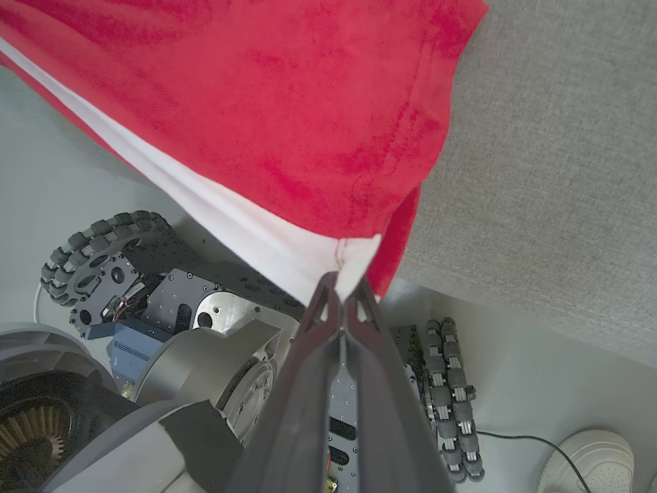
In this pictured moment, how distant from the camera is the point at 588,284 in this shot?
0.162m

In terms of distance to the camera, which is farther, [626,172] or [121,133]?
[121,133]

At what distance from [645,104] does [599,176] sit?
0.113 feet

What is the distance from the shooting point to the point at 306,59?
17.1 cm

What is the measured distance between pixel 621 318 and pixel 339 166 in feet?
0.548

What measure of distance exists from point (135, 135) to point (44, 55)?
0.224 feet

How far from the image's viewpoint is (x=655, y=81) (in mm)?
136

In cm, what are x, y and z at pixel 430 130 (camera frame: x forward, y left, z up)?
(16.2, -4.9, 5.6)

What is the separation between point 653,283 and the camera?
15.2cm

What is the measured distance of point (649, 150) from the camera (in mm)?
142

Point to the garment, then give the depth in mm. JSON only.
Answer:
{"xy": [272, 103], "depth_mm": 178}

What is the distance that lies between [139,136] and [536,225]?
21.2cm

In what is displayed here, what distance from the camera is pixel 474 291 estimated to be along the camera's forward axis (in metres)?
0.178

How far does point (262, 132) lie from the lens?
18.0cm

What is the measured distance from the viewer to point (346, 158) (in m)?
0.169

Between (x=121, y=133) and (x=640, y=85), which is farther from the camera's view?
(x=121, y=133)

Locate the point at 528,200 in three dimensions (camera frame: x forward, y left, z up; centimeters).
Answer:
(16.2, -10.0, 2.3)
